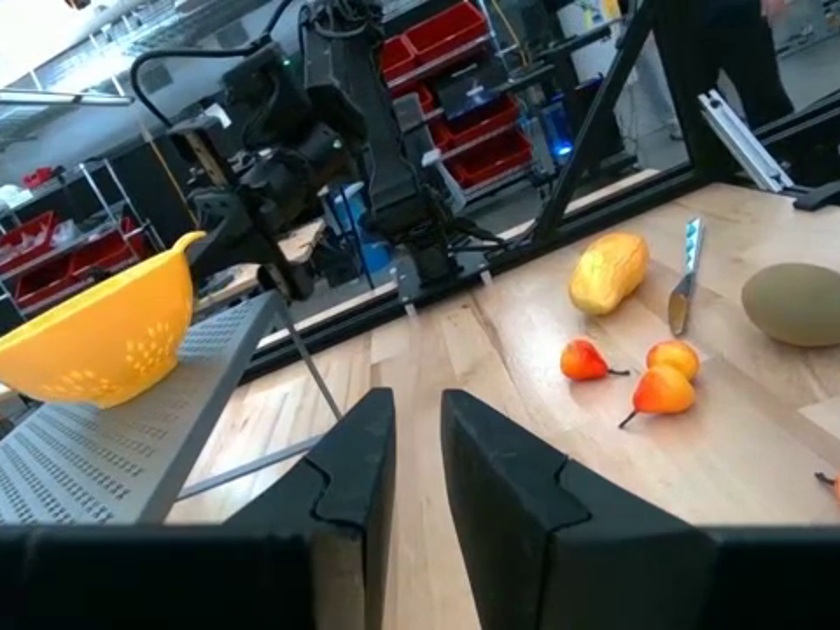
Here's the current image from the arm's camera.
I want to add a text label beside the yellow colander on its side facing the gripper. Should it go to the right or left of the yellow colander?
Right
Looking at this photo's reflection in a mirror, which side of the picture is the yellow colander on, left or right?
Right
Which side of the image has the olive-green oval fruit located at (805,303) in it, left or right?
Right
